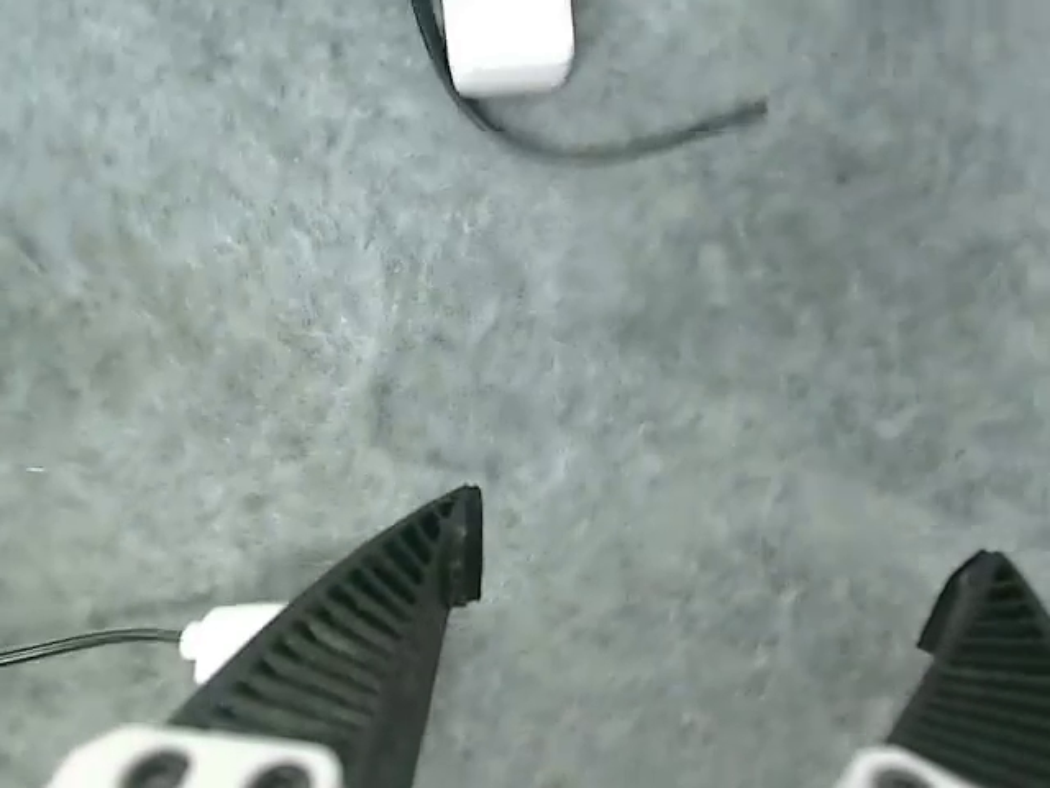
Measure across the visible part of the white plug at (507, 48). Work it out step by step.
Real span: about 3.0 cm
Edges: (447, 48), (573, 48)
Apparent span = 573 - 447 = 126 px
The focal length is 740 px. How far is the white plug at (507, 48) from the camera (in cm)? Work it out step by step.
Distance from the camera = focal length * real span / apparent span = 740 * 3.0 / 126 = 17.6 cm
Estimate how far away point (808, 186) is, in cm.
20.5
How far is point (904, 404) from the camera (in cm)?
21.3
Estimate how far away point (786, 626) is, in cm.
21.8
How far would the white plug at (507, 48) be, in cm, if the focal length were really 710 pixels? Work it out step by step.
Distance from the camera = focal length * real span / apparent span = 710 * 3.0 / 126 = 16.9 cm
